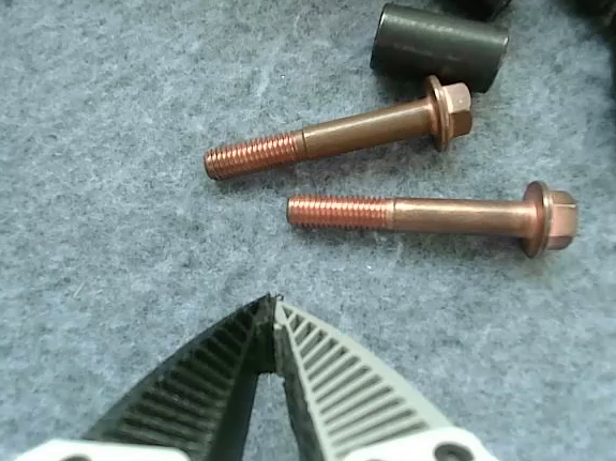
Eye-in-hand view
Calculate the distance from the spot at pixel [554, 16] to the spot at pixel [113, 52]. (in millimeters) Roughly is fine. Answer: 134
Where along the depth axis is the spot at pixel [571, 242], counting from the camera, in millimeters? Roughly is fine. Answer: 123
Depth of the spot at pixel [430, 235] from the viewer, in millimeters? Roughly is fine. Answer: 137
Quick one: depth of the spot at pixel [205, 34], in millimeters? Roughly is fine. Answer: 150
